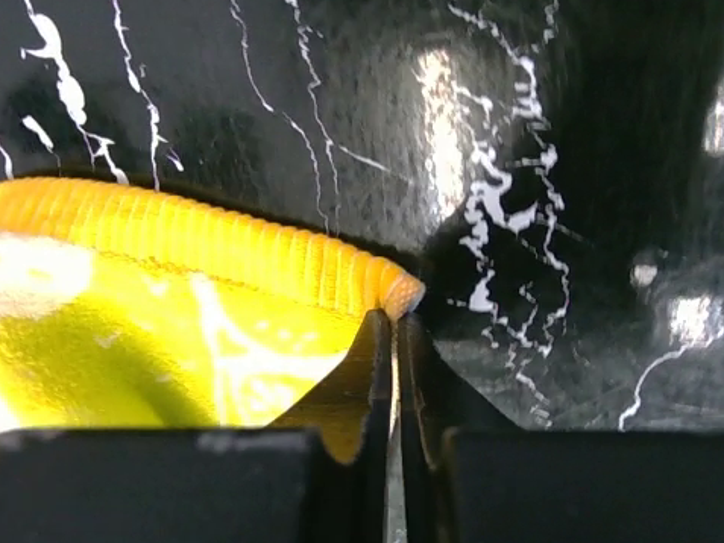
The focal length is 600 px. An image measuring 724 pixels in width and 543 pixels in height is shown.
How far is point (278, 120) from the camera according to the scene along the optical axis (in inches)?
5.54

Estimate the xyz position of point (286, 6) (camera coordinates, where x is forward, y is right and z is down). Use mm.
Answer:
(127, -16, -57)

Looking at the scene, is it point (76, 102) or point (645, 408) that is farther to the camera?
point (76, 102)

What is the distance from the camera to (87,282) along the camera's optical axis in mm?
167

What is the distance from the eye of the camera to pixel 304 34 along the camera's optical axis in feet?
0.421

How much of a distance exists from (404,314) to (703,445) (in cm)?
11.4

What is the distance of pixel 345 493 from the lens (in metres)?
0.048

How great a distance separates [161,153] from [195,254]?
0.095 feet

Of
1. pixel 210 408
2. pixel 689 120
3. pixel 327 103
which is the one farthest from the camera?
pixel 210 408

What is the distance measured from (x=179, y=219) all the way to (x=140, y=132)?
0.026 meters

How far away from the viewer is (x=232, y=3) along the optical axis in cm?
13.2

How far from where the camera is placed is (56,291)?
172 millimetres

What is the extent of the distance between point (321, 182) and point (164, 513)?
11.6cm

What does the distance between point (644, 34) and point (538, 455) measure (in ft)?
0.316

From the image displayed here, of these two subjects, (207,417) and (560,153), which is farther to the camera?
(207,417)

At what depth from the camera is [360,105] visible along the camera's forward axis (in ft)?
0.429

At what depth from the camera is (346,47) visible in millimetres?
126

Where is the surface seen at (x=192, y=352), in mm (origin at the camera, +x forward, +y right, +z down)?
(170, -47, 22)

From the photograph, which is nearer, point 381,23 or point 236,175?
point 381,23

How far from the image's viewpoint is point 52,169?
17.9 centimetres

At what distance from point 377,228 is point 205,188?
0.160 ft

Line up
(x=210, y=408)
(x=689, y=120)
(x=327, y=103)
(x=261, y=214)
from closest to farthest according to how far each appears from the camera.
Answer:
(x=689, y=120) < (x=327, y=103) < (x=261, y=214) < (x=210, y=408)

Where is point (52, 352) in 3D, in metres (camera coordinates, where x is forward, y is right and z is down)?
(0.182, -0.092, 0.024)
